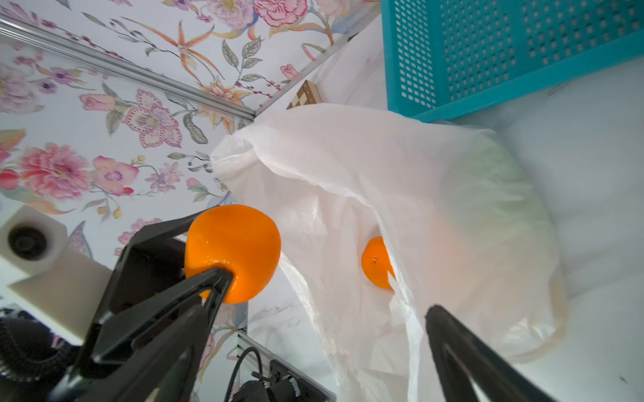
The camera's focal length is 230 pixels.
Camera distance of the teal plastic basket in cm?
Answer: 35.2 cm.
